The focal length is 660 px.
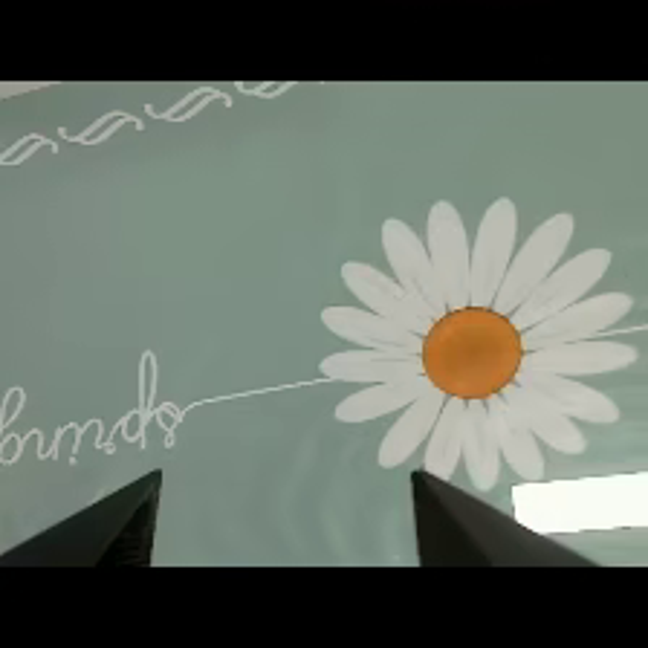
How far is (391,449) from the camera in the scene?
0.311 metres

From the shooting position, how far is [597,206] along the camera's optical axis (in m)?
0.264

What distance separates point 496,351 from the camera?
0.949 feet

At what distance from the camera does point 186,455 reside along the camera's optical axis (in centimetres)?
32.2

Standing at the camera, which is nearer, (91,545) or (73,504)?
(91,545)

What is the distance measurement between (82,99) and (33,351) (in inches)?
4.58

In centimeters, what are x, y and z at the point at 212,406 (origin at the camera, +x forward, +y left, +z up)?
(31.2, 3.2, -2.2)

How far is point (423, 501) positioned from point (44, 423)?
0.693 feet

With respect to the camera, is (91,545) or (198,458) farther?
(198,458)

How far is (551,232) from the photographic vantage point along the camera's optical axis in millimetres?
269

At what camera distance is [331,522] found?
32.7 cm

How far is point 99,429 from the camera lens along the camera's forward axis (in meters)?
0.324

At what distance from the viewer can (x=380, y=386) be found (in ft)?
0.990

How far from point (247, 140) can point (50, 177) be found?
0.086 metres

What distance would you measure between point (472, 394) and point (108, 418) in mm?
172

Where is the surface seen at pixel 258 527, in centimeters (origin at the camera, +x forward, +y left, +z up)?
(33.3, 1.1, -8.4)

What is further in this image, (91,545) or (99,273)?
(99,273)

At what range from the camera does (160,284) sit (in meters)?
0.294

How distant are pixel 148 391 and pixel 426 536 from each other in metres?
0.170

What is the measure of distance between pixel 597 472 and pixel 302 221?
6.92 inches

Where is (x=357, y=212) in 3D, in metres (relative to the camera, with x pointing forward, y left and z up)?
(0.274, -0.031, 0.061)
